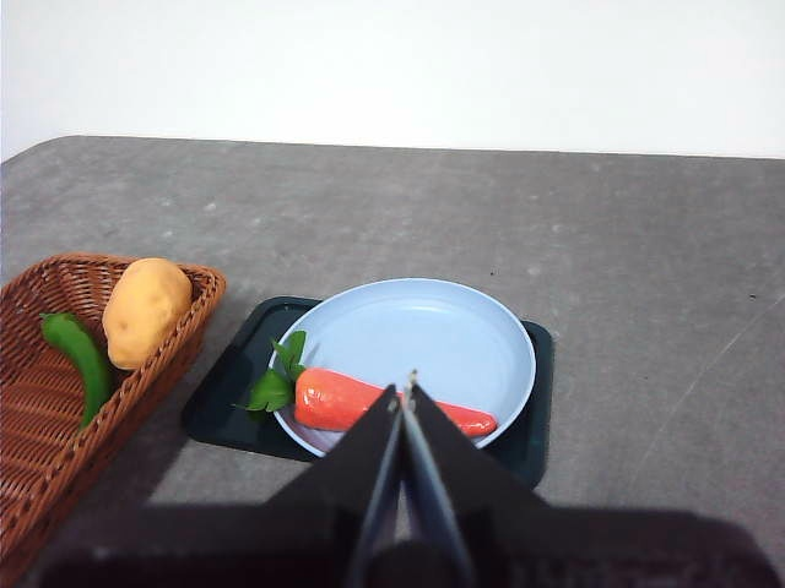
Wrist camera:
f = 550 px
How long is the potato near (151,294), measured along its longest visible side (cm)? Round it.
Around 8 centimeters

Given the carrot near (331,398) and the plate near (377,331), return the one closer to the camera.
The carrot

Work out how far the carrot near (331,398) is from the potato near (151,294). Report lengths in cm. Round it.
Around 17 centimeters

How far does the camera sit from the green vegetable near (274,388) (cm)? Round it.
Around 39 centimeters

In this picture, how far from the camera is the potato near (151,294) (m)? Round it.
Around 0.42 meters

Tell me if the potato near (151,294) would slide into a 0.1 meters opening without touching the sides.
Yes

